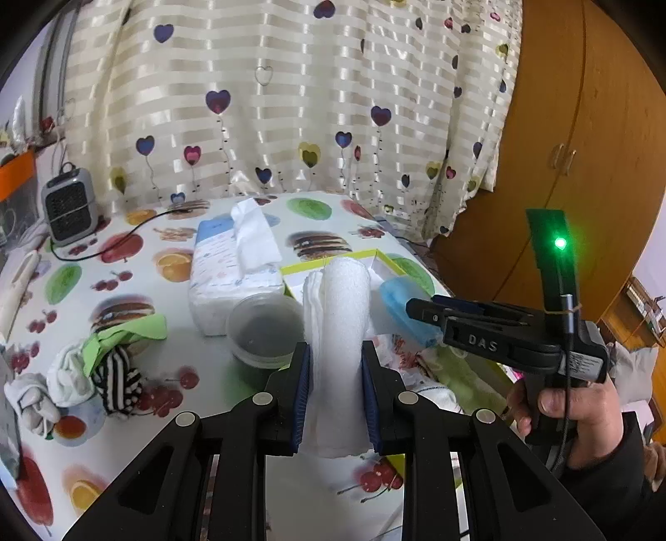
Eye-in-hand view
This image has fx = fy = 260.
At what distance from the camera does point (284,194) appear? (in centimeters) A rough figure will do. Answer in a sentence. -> The depth of point (284,194) is 54 centimeters.
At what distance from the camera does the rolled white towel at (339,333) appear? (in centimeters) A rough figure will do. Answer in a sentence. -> The depth of the rolled white towel at (339,333) is 11 centimeters.
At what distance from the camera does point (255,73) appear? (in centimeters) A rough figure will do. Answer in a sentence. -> The depth of point (255,73) is 41 centimeters.
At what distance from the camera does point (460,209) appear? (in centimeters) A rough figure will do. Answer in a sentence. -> The depth of point (460,209) is 92 centimeters.
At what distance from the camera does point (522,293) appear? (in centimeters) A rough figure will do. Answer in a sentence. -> The depth of point (522,293) is 77 centimeters.
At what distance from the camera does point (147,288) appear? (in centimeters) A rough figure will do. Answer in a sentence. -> The depth of point (147,288) is 27 centimeters.
